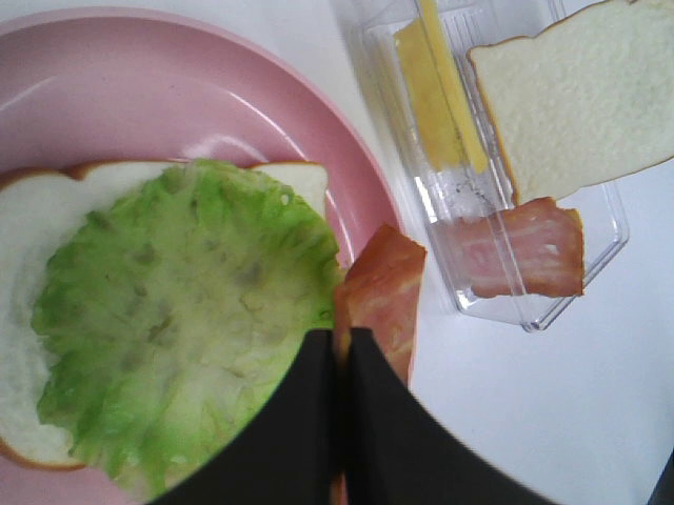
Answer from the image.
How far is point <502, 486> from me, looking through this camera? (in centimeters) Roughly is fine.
6 centimeters
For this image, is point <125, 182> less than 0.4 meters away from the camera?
yes
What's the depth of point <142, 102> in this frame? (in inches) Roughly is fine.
8 inches
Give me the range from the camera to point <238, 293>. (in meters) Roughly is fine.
0.19 meters
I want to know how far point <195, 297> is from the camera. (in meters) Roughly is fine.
0.17 meters
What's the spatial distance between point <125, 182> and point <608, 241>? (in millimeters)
305 millimeters
